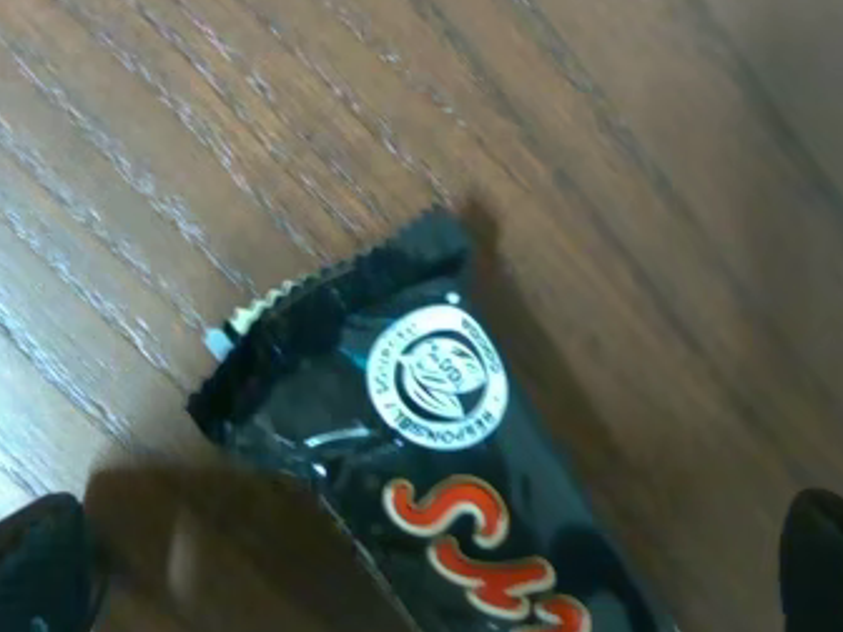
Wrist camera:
fingertips to the dark candy bar = 2.2 cm
